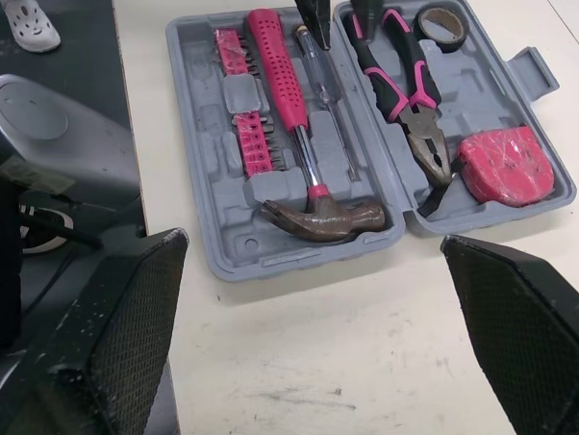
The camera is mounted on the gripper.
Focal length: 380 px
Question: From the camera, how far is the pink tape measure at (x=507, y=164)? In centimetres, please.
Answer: About 24.5 centimetres

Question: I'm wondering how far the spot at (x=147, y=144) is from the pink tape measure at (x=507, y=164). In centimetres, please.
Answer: About 24.0 centimetres

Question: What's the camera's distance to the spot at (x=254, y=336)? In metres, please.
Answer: About 0.213 metres

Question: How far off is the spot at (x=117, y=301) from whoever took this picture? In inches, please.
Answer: About 2.5 inches

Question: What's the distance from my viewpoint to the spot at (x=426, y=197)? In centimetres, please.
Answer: About 24.9 centimetres

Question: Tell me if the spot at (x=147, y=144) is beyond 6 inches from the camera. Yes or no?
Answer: Yes

